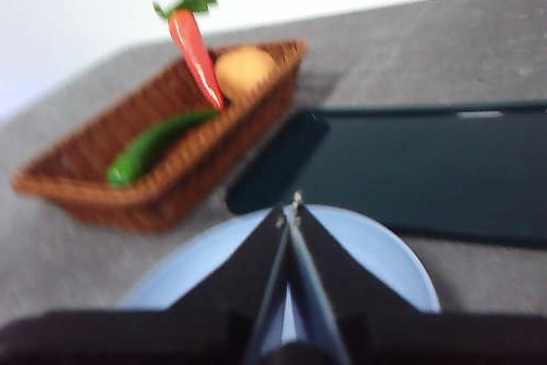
- Looking down the gripper's axis, how far ahead of the tips is the blue plate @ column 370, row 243?
(A) 88 millimetres
(B) 51 millimetres
(C) 264 millimetres
(D) 153 millimetres
- D
- What's the fingertip-to-target distance if the target is the basket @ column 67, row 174?
(A) 94 millimetres
(B) 419 millimetres
(C) 888 millimetres
(D) 198 millimetres
- B
- Quick one: depth of the black tray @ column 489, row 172?
(A) 1220 millimetres
(B) 2292 millimetres
(C) 650 millimetres
(D) 346 millimetres
- D
- Measure how far the blue plate sits above or below the gripper's centerline in the wrist view.
(A) 109 millimetres down
(B) 109 millimetres up
- A
- gripper has to go right for the pepper @ column 146, row 147?
(A) Yes
(B) No
- B
- If we only count the gripper's forward direction, how far is the pepper @ column 146, row 147 from the fingertips?
(A) 194 millimetres
(B) 328 millimetres
- B
